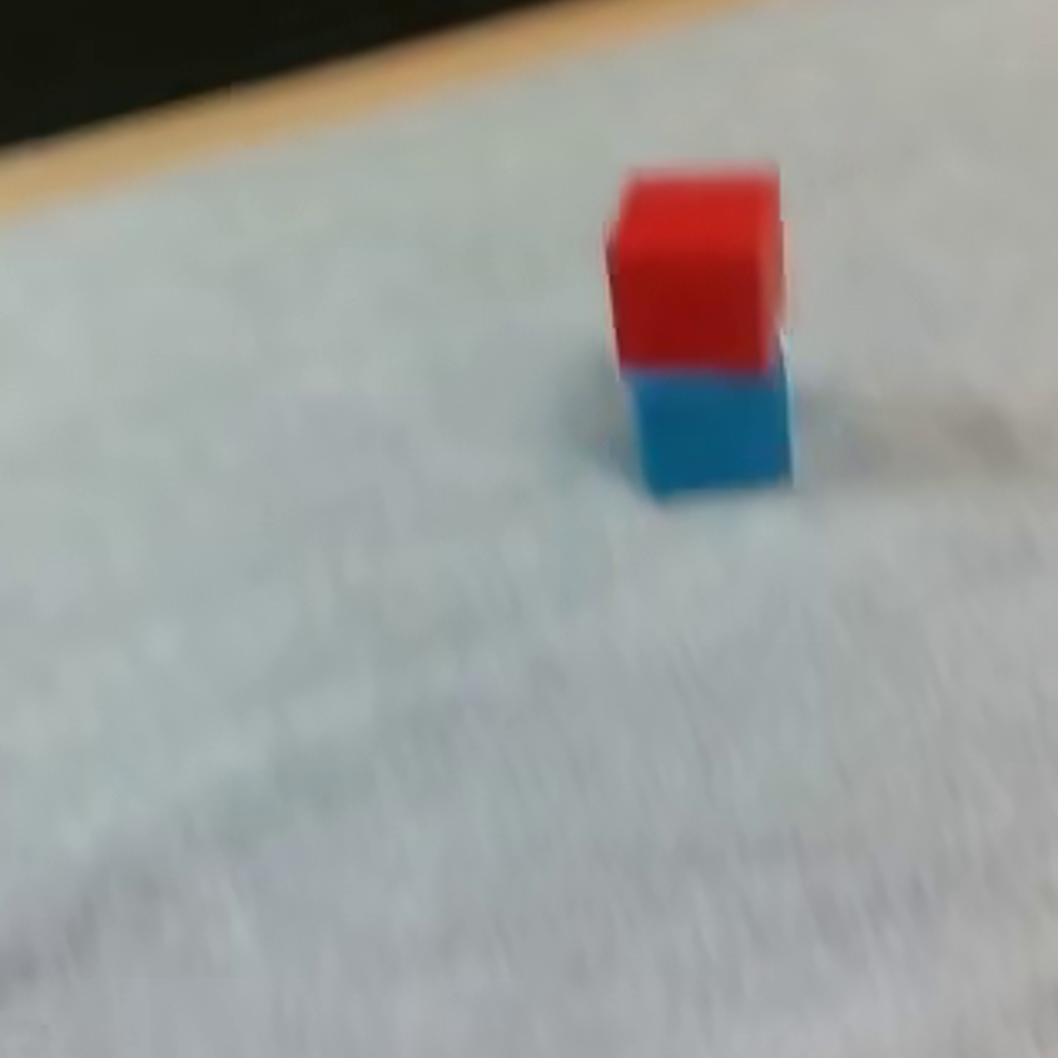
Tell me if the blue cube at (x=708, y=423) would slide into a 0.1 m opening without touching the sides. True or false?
True
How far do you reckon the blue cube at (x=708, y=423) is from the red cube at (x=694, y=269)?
About 0.047 m apart.
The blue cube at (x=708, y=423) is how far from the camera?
Close to 0.530 m.
